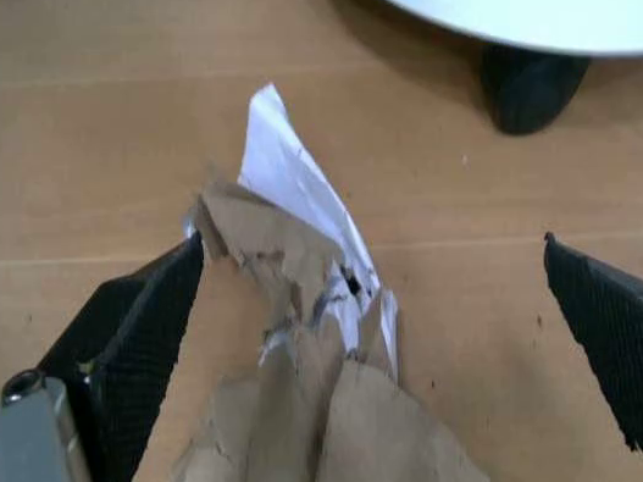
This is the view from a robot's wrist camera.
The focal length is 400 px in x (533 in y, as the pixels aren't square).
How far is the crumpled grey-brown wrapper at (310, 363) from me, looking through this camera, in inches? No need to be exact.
About 7 inches.
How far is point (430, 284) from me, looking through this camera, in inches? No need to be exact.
About 10 inches.
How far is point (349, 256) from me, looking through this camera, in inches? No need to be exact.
About 8 inches.
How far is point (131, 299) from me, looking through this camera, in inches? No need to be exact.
About 4 inches.
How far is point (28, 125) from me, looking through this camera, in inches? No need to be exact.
About 14 inches.
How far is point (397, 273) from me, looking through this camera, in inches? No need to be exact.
About 10 inches.
